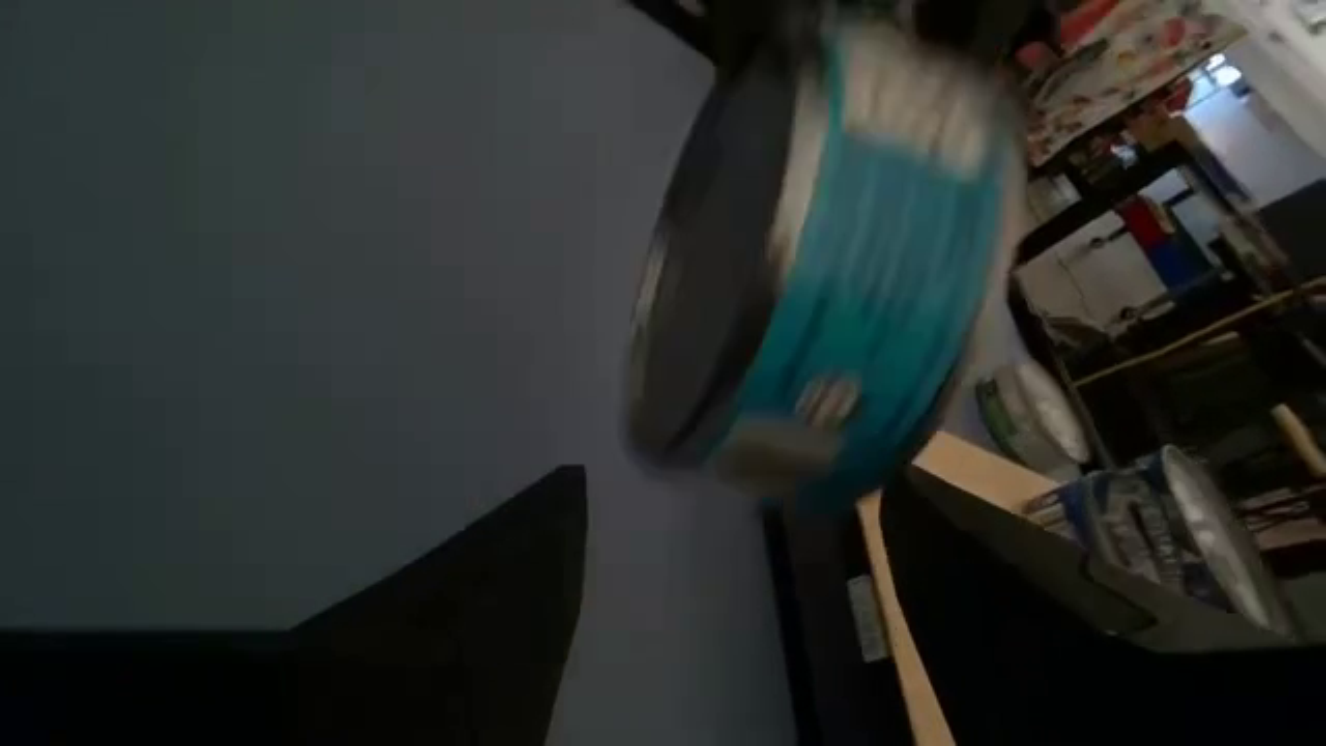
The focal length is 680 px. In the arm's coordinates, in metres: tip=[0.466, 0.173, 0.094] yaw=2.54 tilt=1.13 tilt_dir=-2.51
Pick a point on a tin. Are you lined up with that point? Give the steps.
Tin: at (831, 247)
Where the gripper would land if it went straight down: (733, 492)
Offset right in the picture ≈ -0.020 m (measured in the arm's xy plane; from this camera angle, the point appears right of the landing spot)
Offset up in the picture ≈ 0.006 m
Picture right, in the arm's axes = (cos(yaw), sin(yaw)) = (cos(2.54), sin(2.54)) = (-0.824, 0.566)
Picture up, in the arm's axes = (-sin(yaw), cos(yaw)) = (-0.566, -0.824)
Move = offset right × picture right + offset up × picture up = -0.020 × (-0.824, 0.566) + 0.006 × (-0.566, -0.824) = (0.013, -0.016) m
Goal = tip + move = (0.466, 0.173) + (0.013, -0.016) = (0.479, 0.157) m
Length of the move = √(0.013² + (-0.016)²) = 0.021 m
Lined up (within 0.02 m)? 0.021 ≥ 0.02, so no
